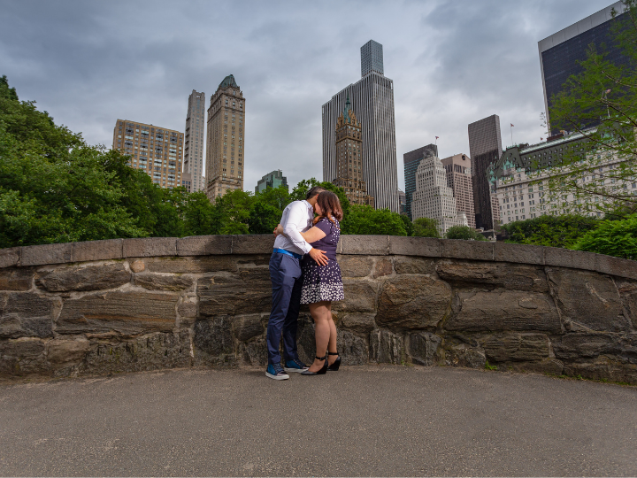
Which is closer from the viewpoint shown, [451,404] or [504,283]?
[451,404]

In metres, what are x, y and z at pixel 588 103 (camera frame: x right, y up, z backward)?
(5.32, 2.67, -7.25)

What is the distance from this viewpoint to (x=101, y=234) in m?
18.8

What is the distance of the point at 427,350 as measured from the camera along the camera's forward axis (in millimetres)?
3713

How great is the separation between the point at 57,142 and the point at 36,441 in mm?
28371

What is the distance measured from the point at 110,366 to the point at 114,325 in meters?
0.38

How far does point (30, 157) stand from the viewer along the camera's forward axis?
16.8m

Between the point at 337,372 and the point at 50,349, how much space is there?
2.68 metres

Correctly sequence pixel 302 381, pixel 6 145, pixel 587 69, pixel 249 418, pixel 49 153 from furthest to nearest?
pixel 49 153
pixel 6 145
pixel 587 69
pixel 302 381
pixel 249 418

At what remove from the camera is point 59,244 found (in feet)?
11.5

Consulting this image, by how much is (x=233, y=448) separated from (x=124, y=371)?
1.94 meters

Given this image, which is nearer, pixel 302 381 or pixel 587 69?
pixel 302 381

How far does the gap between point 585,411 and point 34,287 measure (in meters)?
4.74

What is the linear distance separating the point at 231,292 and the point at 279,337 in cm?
77

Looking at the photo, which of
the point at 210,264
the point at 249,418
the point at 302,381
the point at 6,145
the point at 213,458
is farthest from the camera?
the point at 6,145

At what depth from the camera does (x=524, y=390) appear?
9.98 feet

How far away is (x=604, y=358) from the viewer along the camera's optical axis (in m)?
3.50

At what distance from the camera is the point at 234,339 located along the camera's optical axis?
12.1 feet

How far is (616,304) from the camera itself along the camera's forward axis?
351 cm

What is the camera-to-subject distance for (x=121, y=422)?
93.6 inches

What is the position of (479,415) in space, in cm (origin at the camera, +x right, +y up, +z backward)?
(110, -121, -252)

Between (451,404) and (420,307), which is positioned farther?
(420,307)

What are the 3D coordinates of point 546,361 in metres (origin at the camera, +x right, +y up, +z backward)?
(2.23, -1.20, -3.60)
